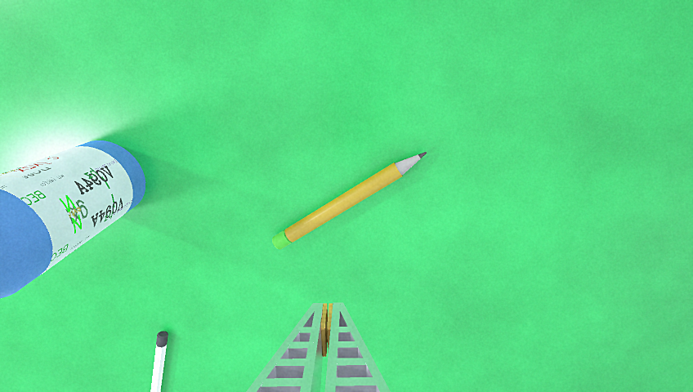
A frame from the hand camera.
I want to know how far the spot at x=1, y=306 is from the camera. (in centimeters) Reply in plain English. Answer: Along the camera's viewing axis, the spot at x=1, y=306 is 29.3 centimeters out.
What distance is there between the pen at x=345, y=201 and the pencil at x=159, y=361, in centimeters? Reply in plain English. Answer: Going straight from the pen at x=345, y=201 to the pencil at x=159, y=361 covers 19.7 centimeters.
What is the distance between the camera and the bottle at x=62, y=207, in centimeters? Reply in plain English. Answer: Relative to the camera, the bottle at x=62, y=207 sits at a depth of 18.2 centimeters.
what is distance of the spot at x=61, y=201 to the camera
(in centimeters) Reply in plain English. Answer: The distance from the camera to the spot at x=61, y=201 is 18.3 centimeters.
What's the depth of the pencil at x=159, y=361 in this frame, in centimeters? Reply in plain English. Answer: From the lens, the pencil at x=159, y=361 is about 29.6 centimeters away.
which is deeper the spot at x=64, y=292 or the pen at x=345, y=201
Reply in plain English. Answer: When the spot at x=64, y=292 and the pen at x=345, y=201 are compared by camera distance, the farther is the spot at x=64, y=292.
